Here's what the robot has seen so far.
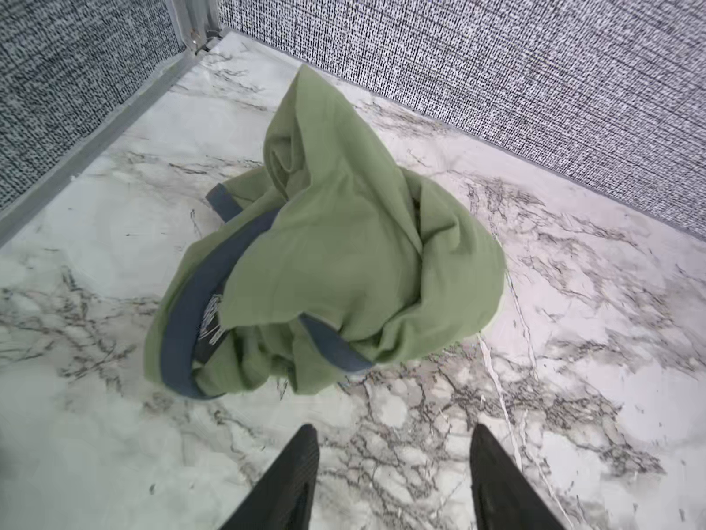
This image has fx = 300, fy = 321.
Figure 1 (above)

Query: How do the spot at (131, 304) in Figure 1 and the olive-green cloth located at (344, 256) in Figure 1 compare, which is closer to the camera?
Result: The olive-green cloth located at (344, 256) in Figure 1.
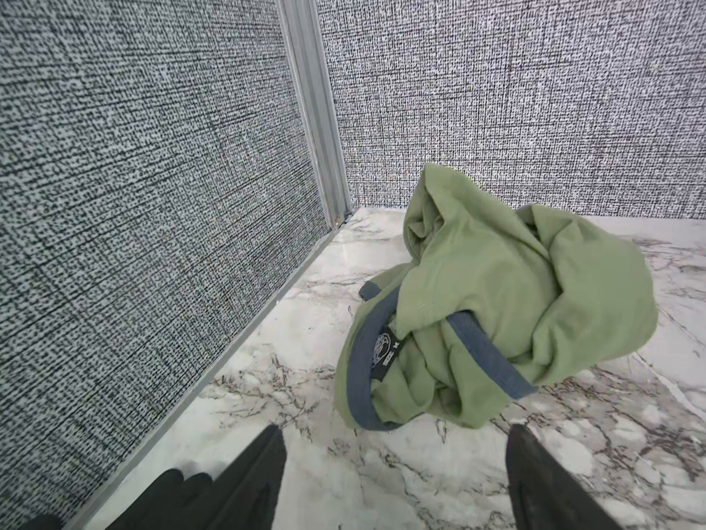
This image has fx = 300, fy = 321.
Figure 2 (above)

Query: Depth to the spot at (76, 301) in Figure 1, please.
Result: 22.5 cm.
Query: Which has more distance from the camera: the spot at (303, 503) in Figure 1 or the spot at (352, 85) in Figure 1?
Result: The spot at (352, 85) in Figure 1.
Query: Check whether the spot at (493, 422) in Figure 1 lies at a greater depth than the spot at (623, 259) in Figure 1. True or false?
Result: False.
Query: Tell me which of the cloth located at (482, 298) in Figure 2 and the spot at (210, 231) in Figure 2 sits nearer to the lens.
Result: The cloth located at (482, 298) in Figure 2.
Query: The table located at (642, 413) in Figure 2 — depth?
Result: 17.8 cm.
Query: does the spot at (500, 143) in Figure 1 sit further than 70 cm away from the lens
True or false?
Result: False.
